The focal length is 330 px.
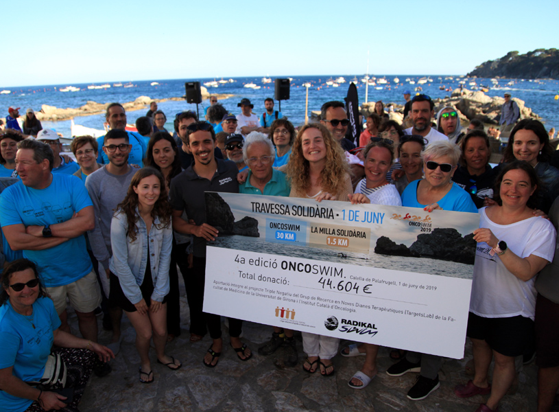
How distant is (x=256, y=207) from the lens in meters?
2.93

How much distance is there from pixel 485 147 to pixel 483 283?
1.47 metres

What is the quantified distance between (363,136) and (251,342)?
5304 mm

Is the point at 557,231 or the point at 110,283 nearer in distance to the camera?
the point at 557,231

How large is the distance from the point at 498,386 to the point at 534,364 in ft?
3.43

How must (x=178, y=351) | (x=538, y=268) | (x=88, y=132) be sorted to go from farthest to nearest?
(x=88, y=132)
(x=178, y=351)
(x=538, y=268)

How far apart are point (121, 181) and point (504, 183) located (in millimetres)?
3519

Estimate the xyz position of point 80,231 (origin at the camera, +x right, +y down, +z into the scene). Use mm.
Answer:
(-1849, 239, 3043)

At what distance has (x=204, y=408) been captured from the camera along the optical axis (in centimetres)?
286

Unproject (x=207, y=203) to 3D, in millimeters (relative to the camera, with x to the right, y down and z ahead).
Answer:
(-669, -22, 3039)

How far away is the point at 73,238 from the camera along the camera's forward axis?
318 centimetres

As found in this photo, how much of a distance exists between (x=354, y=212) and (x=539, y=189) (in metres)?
1.35

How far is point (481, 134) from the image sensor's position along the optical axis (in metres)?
3.34

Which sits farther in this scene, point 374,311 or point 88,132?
point 88,132

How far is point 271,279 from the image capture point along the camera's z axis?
297 cm

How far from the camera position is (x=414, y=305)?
2.62 m

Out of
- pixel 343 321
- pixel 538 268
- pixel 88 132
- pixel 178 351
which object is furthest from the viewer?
pixel 88 132

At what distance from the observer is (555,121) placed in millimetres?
28703

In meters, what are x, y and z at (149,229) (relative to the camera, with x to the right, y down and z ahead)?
(-1.20, 0.21, 3.04)

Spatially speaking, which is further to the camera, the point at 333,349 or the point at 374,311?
the point at 333,349

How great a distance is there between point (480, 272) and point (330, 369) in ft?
5.39

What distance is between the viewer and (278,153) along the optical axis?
4867 millimetres

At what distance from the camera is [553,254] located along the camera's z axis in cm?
236
